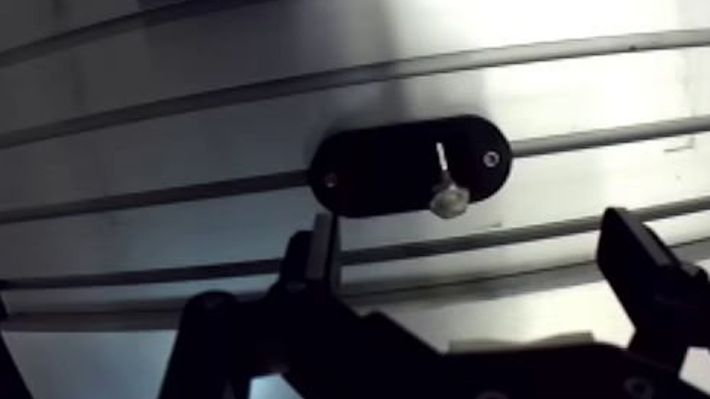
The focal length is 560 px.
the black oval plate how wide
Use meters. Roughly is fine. 0.04 meters
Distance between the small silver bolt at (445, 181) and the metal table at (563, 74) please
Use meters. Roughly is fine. 0.09 meters
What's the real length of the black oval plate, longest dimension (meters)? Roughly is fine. 0.10 meters
